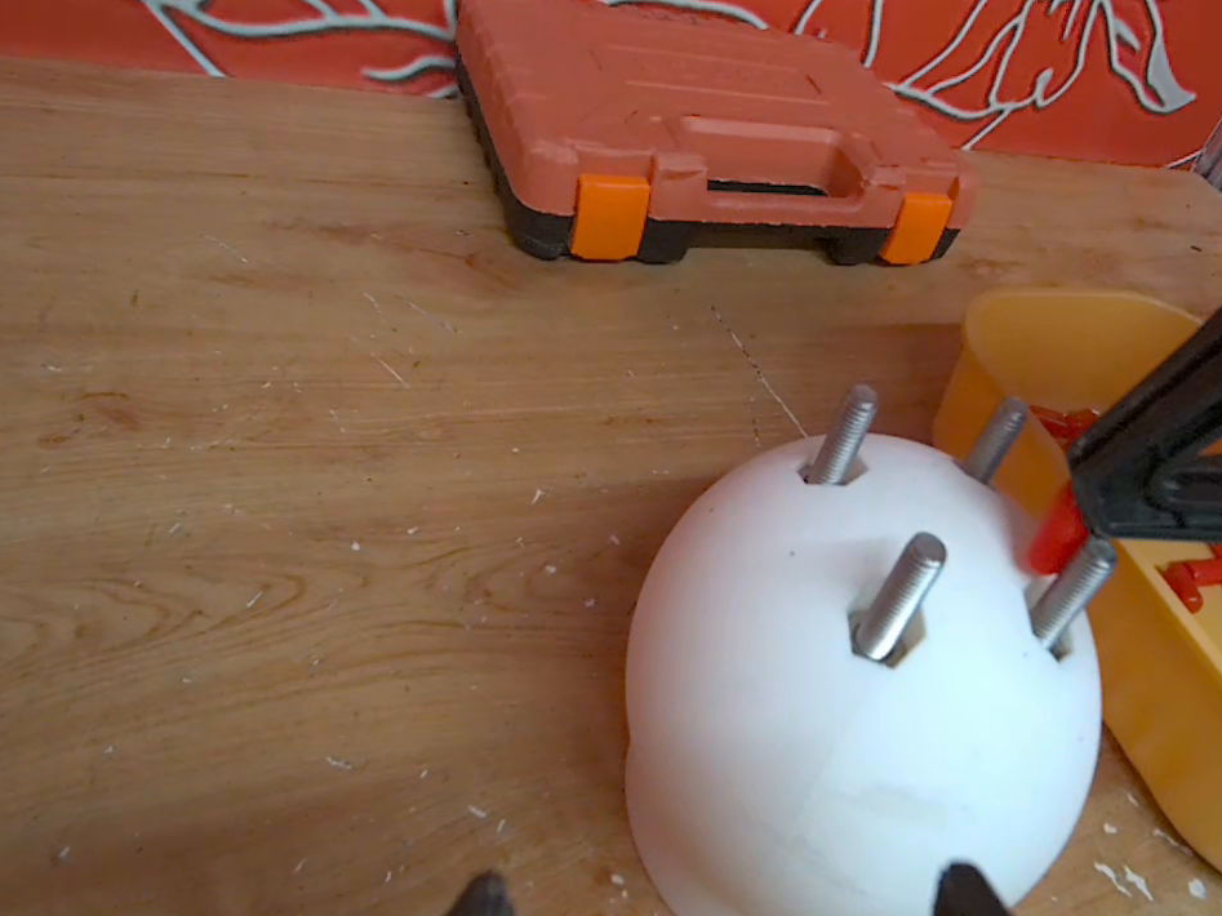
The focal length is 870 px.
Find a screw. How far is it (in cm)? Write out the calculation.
Location: (876, 628)
Opposite edges: (860, 656), (935, 537)
Apparent size = sqrt((935 - 860)^2 + (656 - 537)^2) = 141 px
True size: about 2.7 cm
Depth = focal length * true size / apparent size = 870 * 2.7 / 141 = 16.7 cm
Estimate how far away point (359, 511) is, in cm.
29.3
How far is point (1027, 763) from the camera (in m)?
0.175
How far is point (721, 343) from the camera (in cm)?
41.7
